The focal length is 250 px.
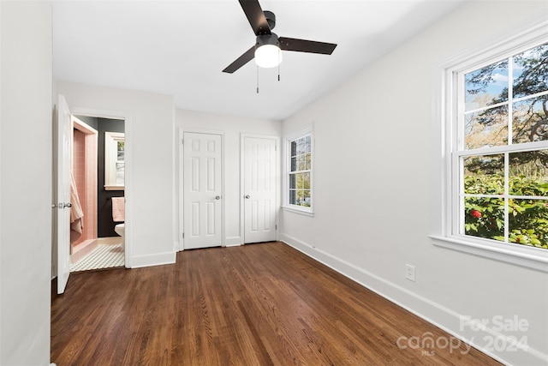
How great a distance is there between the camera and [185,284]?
2781 mm

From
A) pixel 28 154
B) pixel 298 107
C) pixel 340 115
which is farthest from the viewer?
pixel 298 107

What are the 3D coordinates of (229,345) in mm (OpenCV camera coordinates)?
(-310, 1144, 1727)

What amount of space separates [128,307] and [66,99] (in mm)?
2623

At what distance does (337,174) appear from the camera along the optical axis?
10.6ft

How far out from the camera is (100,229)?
15.7 feet

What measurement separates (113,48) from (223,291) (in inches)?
103

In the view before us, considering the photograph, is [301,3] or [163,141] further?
[163,141]

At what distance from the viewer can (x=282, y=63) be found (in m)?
2.62

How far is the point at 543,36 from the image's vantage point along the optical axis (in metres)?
1.45

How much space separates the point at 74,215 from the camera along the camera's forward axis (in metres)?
3.40

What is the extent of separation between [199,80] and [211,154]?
1.55m

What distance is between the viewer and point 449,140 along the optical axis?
6.34 ft

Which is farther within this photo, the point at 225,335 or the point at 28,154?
the point at 225,335

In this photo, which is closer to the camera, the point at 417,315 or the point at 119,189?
the point at 417,315

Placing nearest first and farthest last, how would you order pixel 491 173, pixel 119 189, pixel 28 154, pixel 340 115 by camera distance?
pixel 28 154
pixel 491 173
pixel 340 115
pixel 119 189

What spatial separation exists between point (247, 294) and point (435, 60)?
271 centimetres

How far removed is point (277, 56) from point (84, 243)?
477 centimetres

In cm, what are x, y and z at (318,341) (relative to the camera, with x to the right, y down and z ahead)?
(32, 115, 178)

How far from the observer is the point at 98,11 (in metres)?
1.82

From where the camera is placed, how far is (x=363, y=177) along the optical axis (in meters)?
2.77

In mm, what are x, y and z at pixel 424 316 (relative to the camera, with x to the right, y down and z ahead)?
(1252, 1113, 2045)

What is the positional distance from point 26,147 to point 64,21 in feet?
5.18
